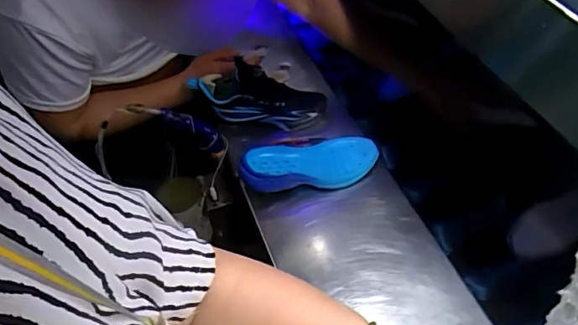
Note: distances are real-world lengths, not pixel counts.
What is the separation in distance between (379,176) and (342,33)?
0.880 feet

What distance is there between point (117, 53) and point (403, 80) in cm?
51.2

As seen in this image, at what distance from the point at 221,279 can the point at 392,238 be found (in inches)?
17.35

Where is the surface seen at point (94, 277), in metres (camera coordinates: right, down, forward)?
(-0.090, 0.054, 0.229)

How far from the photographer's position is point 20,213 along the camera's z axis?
0.651 feet

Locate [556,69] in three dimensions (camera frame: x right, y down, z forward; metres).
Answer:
(0.237, -0.082, 0.419)

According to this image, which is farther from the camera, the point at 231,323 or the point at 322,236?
the point at 322,236

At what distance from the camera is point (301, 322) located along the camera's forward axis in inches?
11.77

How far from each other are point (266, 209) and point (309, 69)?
349 millimetres

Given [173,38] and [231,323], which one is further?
[173,38]

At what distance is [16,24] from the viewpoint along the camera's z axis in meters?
0.701

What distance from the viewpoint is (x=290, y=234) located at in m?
0.742

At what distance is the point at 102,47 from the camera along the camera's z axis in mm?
799

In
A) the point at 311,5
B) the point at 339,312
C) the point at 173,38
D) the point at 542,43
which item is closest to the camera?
the point at 339,312

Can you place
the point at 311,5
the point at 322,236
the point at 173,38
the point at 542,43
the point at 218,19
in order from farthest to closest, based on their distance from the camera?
the point at 173,38 → the point at 218,19 → the point at 311,5 → the point at 322,236 → the point at 542,43

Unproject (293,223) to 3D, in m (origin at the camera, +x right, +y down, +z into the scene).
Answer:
(0.007, 0.094, 0.750)

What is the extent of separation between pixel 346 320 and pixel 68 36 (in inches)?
24.25

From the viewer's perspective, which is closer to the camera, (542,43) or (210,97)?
(542,43)

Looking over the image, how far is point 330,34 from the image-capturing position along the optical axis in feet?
2.904

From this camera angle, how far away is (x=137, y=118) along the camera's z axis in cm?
78.6

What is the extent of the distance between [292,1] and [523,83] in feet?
1.541

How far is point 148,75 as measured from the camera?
0.892m

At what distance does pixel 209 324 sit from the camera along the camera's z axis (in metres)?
0.319
